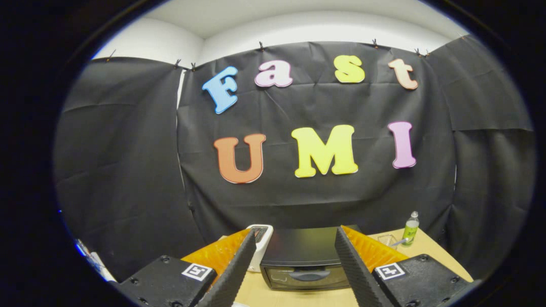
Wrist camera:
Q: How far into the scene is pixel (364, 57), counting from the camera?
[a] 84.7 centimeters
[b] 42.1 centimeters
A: a
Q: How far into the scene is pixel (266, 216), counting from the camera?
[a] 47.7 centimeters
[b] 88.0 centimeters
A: b
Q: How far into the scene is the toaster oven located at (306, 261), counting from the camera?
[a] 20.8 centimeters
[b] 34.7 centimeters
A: b
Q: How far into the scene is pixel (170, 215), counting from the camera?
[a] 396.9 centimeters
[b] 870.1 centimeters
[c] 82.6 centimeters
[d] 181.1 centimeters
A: c
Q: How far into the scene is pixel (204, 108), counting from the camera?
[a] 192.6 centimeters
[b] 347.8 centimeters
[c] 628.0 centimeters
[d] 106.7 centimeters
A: d
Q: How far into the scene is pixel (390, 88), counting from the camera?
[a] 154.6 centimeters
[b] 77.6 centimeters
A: b
